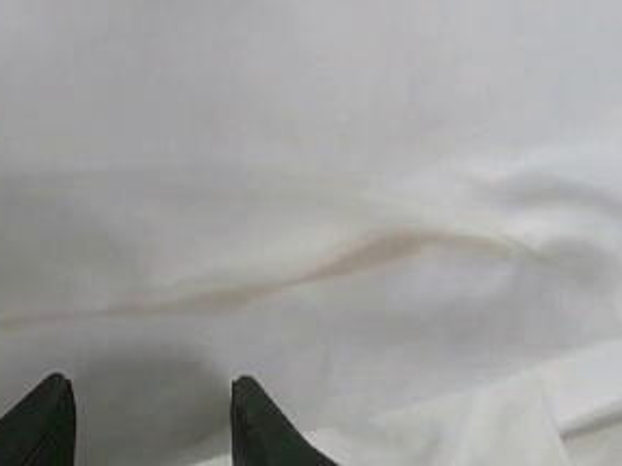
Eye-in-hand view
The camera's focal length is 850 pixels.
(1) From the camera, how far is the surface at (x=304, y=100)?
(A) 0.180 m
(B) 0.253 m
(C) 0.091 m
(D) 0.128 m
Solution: A
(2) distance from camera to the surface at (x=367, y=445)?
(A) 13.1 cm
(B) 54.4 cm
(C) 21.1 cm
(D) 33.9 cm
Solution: C
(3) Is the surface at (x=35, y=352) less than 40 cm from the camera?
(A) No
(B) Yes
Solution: B
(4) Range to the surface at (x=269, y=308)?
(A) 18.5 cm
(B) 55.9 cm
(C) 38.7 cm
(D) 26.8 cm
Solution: A
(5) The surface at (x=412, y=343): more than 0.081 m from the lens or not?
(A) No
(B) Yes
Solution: B
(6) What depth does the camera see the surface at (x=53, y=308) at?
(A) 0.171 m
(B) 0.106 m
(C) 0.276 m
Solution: A
